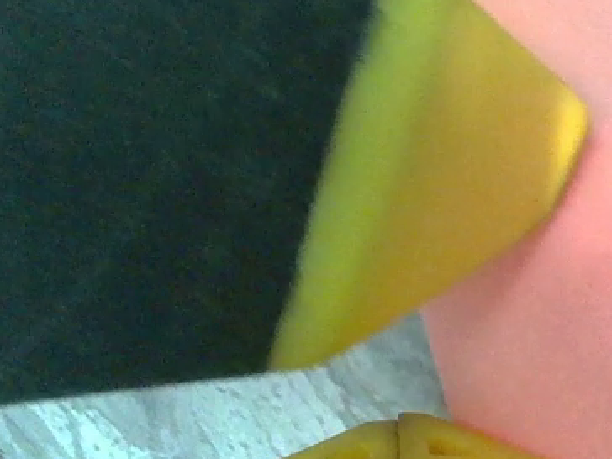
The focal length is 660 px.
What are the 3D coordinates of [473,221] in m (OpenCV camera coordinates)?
(0.016, -0.001, 0.061)

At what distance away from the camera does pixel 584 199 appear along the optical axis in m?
0.076

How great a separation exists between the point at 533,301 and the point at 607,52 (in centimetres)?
3.2

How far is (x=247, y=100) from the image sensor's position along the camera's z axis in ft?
0.147

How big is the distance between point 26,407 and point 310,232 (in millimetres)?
150

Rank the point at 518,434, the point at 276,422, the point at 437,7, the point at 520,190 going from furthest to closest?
the point at 276,422 → the point at 518,434 → the point at 520,190 → the point at 437,7

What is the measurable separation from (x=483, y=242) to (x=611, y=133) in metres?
0.023

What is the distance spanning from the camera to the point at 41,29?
43 mm

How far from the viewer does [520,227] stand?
71mm

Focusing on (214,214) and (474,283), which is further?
(474,283)

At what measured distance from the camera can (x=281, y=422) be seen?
0.383 ft

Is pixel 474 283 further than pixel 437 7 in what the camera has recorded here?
Yes

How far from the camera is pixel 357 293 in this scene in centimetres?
5.3

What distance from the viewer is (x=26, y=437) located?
178 mm

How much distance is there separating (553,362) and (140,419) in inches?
3.68

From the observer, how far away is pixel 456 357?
92 millimetres

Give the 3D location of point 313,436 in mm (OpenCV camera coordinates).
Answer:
(2, 35, 112)

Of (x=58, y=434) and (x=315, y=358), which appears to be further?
(x=58, y=434)

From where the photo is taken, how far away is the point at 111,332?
2.09 inches

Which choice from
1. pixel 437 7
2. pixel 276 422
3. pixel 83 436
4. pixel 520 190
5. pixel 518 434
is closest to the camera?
pixel 437 7

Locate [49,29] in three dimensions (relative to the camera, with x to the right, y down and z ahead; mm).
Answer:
(-16, -13, 43)
